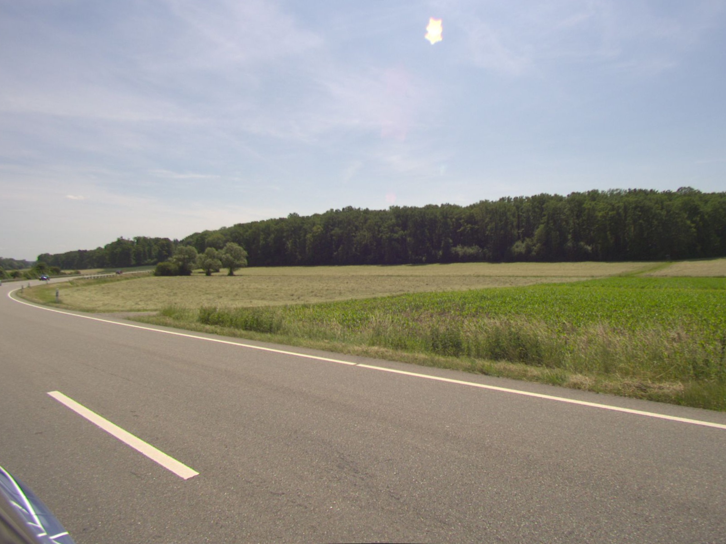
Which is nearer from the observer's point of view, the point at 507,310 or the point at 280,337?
the point at 280,337

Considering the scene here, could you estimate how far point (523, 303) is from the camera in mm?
26704

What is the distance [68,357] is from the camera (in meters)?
8.98

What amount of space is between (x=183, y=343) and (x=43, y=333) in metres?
5.70

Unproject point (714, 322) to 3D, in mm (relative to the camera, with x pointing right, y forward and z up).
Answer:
(13552, 16927, -1885)

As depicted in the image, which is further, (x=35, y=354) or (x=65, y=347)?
(x=65, y=347)

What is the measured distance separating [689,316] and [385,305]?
1629 centimetres

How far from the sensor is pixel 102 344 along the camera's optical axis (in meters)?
10.8

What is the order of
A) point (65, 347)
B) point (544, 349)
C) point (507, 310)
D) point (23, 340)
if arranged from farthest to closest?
point (507, 310) > point (23, 340) > point (65, 347) > point (544, 349)

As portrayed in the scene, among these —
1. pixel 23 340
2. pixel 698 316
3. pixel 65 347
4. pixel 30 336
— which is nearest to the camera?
pixel 65 347

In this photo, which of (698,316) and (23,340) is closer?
(23,340)

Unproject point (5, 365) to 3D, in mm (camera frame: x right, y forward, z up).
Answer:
(-6349, 8317, -1611)

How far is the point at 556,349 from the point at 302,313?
18.2m

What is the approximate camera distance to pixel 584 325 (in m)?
17.0

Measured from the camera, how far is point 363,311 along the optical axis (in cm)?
2482

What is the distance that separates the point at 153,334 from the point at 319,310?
13550 mm

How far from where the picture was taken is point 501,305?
25.4 meters

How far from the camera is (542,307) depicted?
2427 cm

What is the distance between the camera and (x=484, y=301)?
2836 cm

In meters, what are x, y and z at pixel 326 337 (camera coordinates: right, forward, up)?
(-0.98, 12.30, -1.74)

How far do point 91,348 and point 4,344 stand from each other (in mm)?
2752

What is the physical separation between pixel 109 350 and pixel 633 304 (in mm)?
24667

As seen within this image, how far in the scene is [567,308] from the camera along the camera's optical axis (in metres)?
23.3
